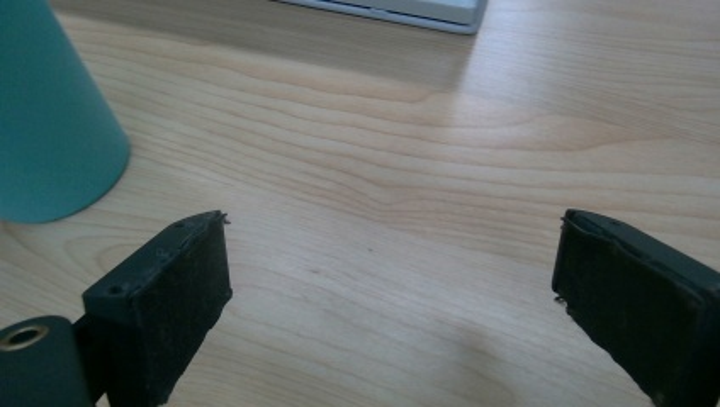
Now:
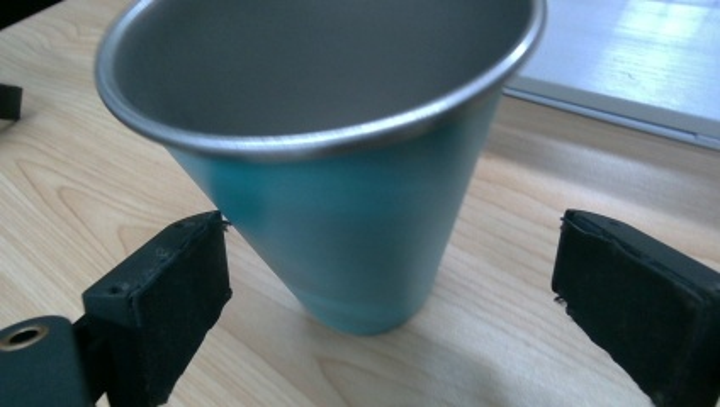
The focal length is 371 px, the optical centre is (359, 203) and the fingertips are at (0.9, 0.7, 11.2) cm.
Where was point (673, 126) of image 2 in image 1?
[344, 2]
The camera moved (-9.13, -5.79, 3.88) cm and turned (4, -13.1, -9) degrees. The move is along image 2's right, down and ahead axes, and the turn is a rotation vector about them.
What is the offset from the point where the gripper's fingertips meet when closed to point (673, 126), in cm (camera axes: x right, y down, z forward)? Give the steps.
In image 1: (344, 2)
Lens distortion: small
With the camera's turn undone = (344, 2) rotated by (-4, 13.1, 9) degrees = (458, 36)
Parallax in x = 458 - 673 = -215 px
Pixels from centre = 458 - 359 = 99 px
Depth = (focal length × move right - pixels from centre × move ahead) / parallax = (371 × (-9.13) - 99 × 3.88) / (-215) = (-3387.23 - 384.12) / (-215) = -3771.35 / (-215) = 17.5 cm
Right of the camera ≈ 15.0 cm
Down from the camera ≈ -3.7 cm
From the fingertips = (right, down, depth) - fingertips = (15.0, -3.7, 17.5) - (0.9, 0.7, 11.2) = (14.1, -4.4, 6.3) cm
Between the fingers? no
